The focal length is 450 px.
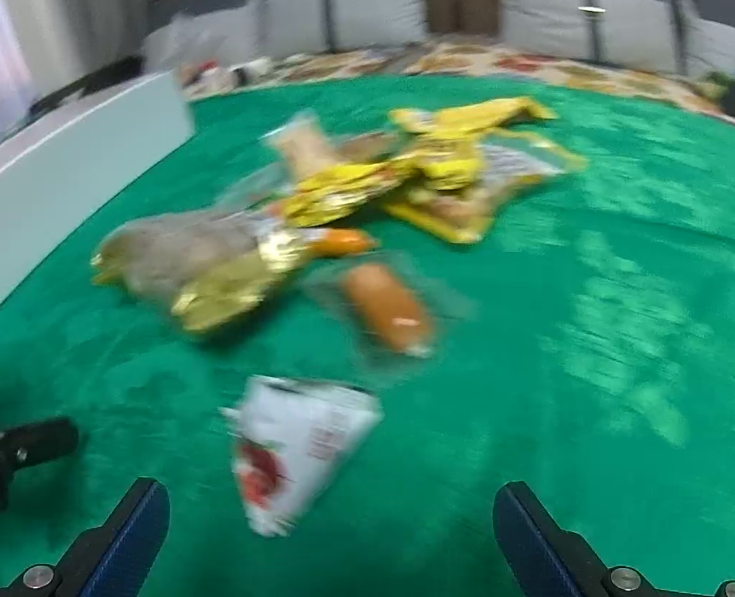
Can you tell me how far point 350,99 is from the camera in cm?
55.2

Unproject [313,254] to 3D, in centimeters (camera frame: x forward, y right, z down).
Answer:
(26.5, -3.2, -2.7)

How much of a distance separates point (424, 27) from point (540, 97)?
975mm

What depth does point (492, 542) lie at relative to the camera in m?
0.131

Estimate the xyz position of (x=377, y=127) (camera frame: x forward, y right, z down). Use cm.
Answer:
(44.8, 1.3, -18.2)

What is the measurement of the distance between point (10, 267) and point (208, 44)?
1.386 meters

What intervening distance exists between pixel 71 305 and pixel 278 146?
206mm

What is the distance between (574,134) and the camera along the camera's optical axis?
397 mm

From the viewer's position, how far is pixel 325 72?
1.081 metres

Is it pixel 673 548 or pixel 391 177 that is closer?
pixel 673 548

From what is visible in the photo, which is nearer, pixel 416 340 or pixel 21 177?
pixel 416 340

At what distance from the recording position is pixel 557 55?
3.585 feet

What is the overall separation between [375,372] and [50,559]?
0.563 feet

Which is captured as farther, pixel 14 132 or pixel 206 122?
pixel 14 132

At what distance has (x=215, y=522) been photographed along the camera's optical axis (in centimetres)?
14.7

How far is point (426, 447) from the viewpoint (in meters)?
0.164

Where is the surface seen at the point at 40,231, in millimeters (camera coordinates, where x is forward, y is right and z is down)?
(345, -311, -77)

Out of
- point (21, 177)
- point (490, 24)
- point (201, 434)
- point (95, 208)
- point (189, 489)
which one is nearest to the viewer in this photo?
point (189, 489)

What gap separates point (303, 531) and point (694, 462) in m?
0.160

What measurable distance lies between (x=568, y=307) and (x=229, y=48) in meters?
1.568

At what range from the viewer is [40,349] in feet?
0.804

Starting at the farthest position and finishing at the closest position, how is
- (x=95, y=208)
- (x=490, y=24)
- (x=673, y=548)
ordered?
(x=490, y=24) > (x=95, y=208) > (x=673, y=548)

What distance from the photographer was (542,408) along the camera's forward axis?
0.170m
